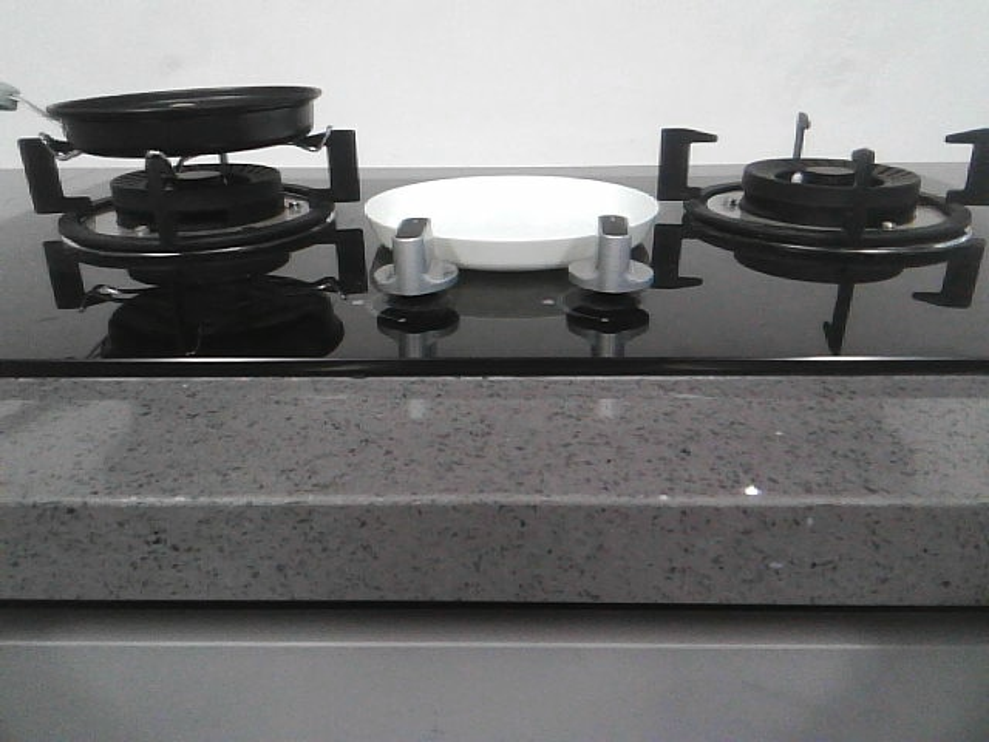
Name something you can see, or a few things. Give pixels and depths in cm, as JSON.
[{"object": "white round plate", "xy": [465, 211], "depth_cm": 55.8}, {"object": "black frying pan", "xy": [217, 121], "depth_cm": 43.2}, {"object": "black glass gas cooktop", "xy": [416, 317], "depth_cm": 36.0}, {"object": "chrome wire pan stand", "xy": [61, 147], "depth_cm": 50.3}]
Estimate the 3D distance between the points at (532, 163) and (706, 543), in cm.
60.9
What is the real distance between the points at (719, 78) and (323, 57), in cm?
39.2
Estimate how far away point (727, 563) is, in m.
0.240
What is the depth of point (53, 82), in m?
0.769
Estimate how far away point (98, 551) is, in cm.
24.2
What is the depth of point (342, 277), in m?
0.561
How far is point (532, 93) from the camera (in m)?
0.760
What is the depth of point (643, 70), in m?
0.750
